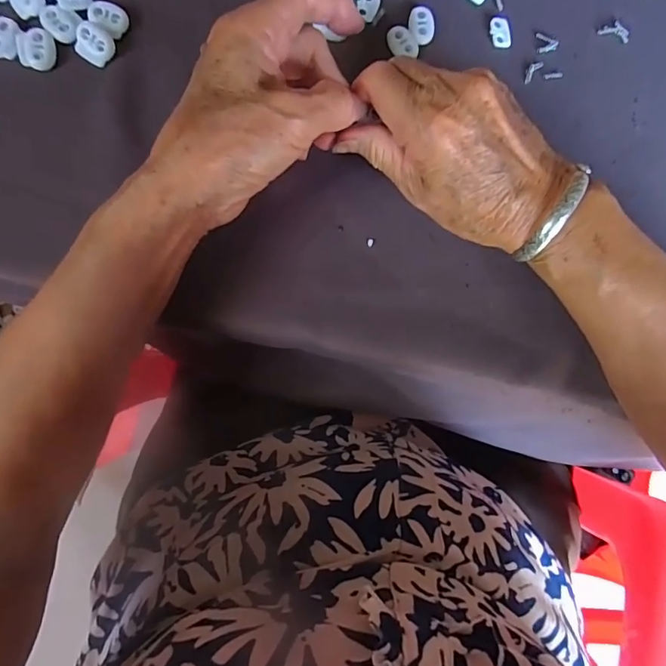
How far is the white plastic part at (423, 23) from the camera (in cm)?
29.2
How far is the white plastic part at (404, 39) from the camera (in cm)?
28.9
